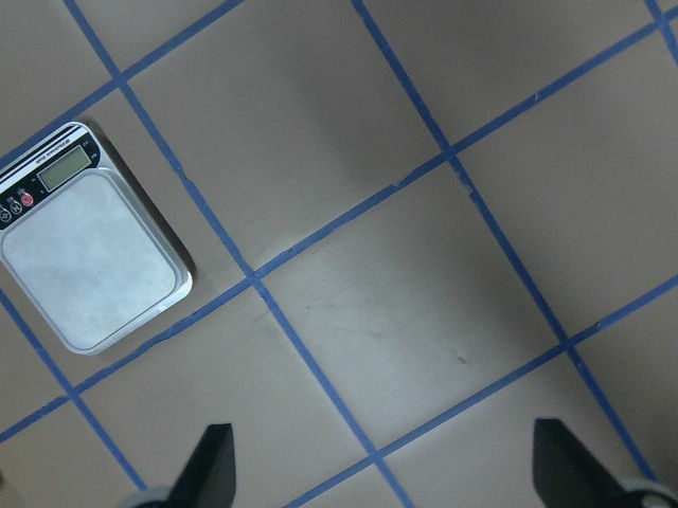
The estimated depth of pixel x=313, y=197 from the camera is 51 cm.
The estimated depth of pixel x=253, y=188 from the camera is 51 cm.
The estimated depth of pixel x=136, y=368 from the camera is 53 cm.
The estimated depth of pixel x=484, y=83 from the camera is 49 cm.
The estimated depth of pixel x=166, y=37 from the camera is 49 cm.
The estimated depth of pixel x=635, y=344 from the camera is 52 cm.
